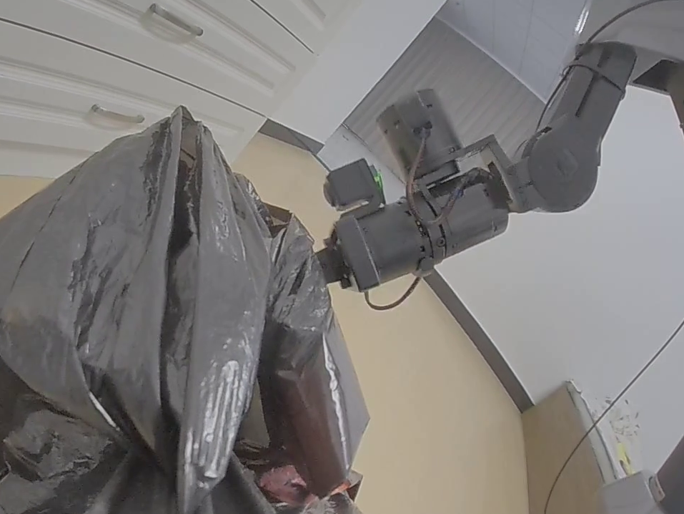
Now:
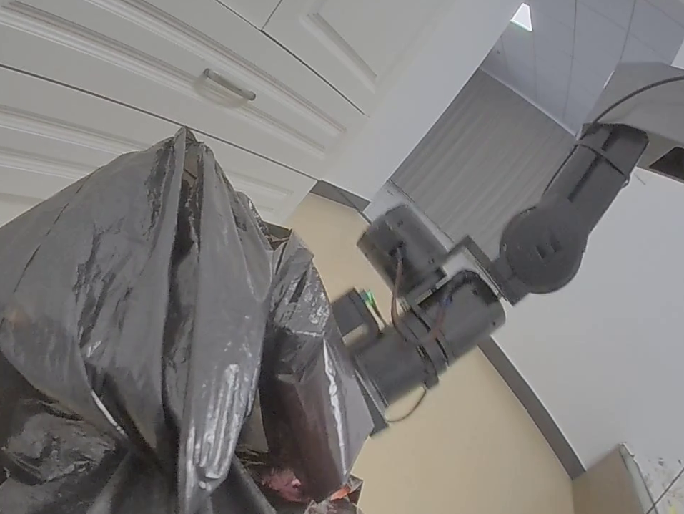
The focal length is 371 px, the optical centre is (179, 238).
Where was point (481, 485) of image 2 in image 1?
[431, 411]
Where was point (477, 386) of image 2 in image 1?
[426, 320]
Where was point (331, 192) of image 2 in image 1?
[283, 134]
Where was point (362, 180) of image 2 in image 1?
[314, 123]
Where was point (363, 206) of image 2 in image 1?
[317, 149]
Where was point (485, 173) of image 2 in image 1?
hidden
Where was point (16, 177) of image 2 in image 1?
out of view
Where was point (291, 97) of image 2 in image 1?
[240, 34]
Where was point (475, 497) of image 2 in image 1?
[426, 421]
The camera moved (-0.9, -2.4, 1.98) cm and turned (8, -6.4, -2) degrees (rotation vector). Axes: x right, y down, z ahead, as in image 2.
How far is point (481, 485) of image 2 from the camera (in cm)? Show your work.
Match in image 1: (431, 411)
Lens distortion: too large to triangulate
Depth by eye ≈ 72.2 cm
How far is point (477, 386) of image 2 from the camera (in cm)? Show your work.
Match in image 1: (426, 320)
Lens distortion: too large to triangulate
Depth by eye ≈ 123.6 cm
